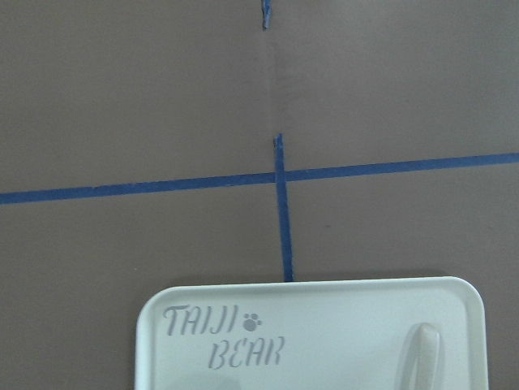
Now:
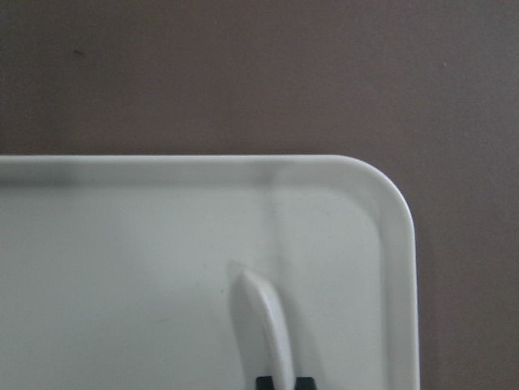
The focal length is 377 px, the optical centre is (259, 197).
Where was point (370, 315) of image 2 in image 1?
[464, 348]
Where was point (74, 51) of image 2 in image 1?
[326, 226]
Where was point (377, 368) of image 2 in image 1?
[468, 372]
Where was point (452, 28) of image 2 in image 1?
[495, 210]
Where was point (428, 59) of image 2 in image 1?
[485, 225]
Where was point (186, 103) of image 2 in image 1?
[378, 250]
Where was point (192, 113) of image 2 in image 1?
[381, 254]
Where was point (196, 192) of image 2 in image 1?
[386, 293]
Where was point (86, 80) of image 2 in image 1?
[333, 240]
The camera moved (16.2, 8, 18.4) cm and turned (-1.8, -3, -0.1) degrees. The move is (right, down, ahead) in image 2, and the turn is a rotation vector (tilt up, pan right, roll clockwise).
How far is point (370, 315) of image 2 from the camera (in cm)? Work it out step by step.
Match in image 1: (464, 348)
Lens distortion: small
Without the rotation = (464, 348) rotated by (1.8, 3, 0.1) degrees = (487, 339)
Disparity in x = 487 - 370 = 117 px
Pixels from centre = 487 - 259 = 228 px
Depth = (focal length * move right - pixels from centre * move ahead) / disparity = (377 * 16.2 - 228 * 18.4) / 117 = (6107.4 - 4195.2) / 117 = 1912.2 / 117 = 16.3 cm
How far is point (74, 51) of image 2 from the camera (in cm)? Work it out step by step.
Match in image 1: (326, 226)
Lens distortion: small
Without the rotation = (326, 226) rotated by (1.8, 3, 0.1) degrees = (346, 214)
Disparity in x = 346 - 74 = 272 px
Pixels from centre = 346 - 259 = 87 px
Depth = (focal length * move right - pixels from centre * move ahead) / disparity = (377 * 16.2 - 87 * 18.4) / 272 = (6107.4 - 1600.8) / 272 = 4506.6 / 272 = 16.6 cm
